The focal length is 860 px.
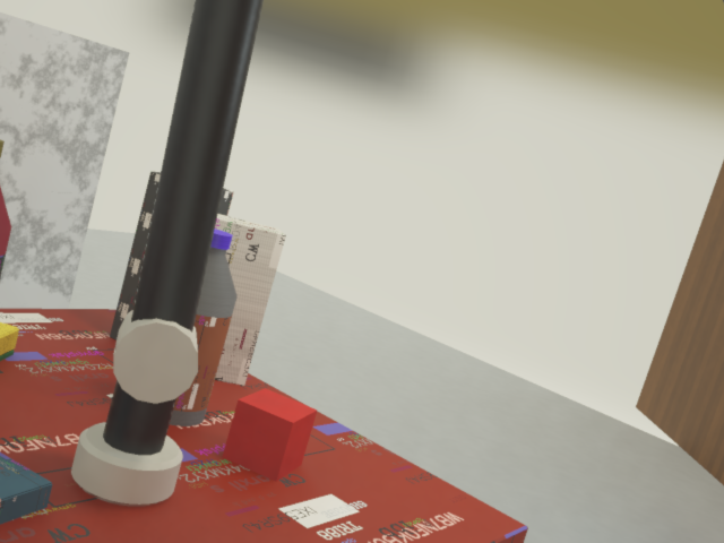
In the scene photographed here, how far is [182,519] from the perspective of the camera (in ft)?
2.057

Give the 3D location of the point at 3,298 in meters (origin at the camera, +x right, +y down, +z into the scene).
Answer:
(-0.491, 0.036, 1.153)

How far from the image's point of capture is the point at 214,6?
576 millimetres

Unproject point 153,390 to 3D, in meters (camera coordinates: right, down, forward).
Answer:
(-0.151, 0.086, 0.611)

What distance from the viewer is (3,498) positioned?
545 mm

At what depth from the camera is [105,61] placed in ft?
3.816

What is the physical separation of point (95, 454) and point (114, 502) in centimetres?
3.8

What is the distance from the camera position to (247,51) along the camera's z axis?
1.948 feet

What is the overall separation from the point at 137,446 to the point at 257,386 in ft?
1.173

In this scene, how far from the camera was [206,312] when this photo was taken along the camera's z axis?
780 mm

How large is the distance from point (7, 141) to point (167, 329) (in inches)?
24.18

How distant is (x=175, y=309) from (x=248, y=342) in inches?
13.76

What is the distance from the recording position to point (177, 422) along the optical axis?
79.6 cm

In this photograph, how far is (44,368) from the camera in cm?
84.1

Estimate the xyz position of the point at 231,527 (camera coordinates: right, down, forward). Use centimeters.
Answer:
(-9.8, 19.2, 63.7)

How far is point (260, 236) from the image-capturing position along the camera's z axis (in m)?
0.935
